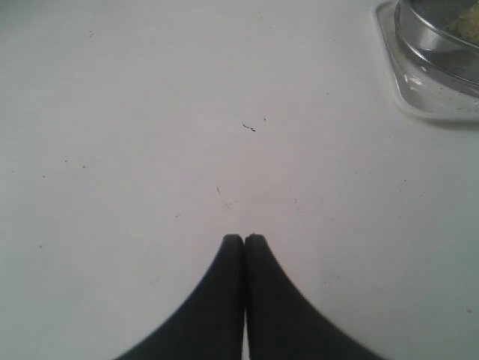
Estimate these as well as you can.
distance gripper fingertips→the tray at [419, 105]? Round it. Tell me briefly.

The distance separating the tray at [419, 105] from the fingertips is 10 inches.

